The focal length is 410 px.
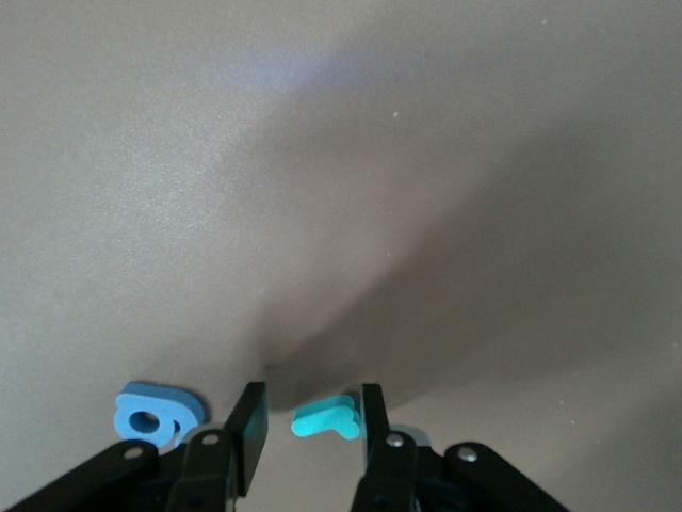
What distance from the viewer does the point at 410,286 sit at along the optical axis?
0.155 m

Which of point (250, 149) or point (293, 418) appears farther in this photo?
point (293, 418)

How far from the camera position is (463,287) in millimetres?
156

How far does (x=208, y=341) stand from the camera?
160mm

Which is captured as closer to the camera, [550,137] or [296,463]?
[550,137]

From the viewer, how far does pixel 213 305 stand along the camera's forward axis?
6.15 inches

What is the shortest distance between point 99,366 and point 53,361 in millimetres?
18

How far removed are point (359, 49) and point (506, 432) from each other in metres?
0.160

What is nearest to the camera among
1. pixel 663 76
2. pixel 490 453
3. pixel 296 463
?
pixel 490 453

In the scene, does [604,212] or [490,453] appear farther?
[604,212]

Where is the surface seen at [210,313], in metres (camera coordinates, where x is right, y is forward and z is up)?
(-0.051, 0.157, -0.021)

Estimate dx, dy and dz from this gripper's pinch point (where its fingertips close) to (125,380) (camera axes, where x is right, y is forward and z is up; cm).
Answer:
(-7.7, 0.0, 1.1)

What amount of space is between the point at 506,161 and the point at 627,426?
12.5 centimetres

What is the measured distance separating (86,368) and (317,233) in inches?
4.23

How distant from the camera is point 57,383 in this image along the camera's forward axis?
0.164 metres

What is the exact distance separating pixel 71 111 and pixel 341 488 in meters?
0.180

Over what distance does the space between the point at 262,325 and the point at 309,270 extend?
0.095 feet

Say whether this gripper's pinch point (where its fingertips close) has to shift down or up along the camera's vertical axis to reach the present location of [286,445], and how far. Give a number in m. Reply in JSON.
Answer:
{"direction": "down", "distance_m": 0.019}

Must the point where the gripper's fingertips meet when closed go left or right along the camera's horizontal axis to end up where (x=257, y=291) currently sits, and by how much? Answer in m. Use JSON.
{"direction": "left", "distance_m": 0.022}

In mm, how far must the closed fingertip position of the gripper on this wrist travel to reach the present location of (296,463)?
31

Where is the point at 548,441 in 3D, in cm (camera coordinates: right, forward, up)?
(8.7, 17.4, -7.8)

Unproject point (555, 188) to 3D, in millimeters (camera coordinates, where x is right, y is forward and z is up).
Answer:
(76, 147, 25)

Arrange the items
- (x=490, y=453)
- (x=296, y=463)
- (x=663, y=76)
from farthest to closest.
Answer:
1. (x=296, y=463)
2. (x=663, y=76)
3. (x=490, y=453)

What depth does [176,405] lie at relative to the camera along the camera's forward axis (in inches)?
6.21

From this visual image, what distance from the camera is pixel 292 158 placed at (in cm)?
14.3

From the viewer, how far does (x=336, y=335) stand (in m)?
0.160

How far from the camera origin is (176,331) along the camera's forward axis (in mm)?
159
